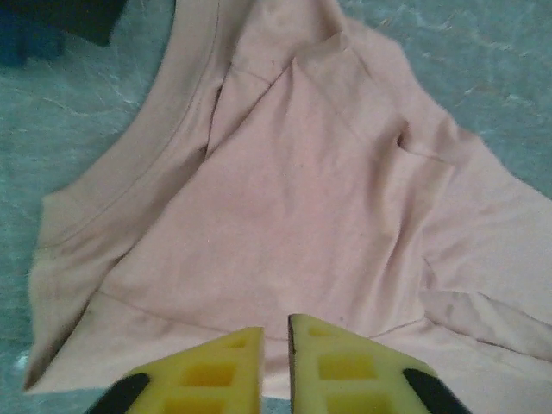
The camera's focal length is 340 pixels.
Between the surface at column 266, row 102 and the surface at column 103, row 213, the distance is 11.3 cm.
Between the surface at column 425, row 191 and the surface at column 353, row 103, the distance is 9.6 cm.
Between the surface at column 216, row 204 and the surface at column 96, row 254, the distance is 7.2 cm.
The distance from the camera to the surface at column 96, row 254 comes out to 18.4 cm.
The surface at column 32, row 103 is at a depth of 16.2 cm.
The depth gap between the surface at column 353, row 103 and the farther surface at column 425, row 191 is 3.8 cm.
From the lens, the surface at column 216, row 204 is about 20.5 cm away.
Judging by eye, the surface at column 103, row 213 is 18.2 cm from the camera.
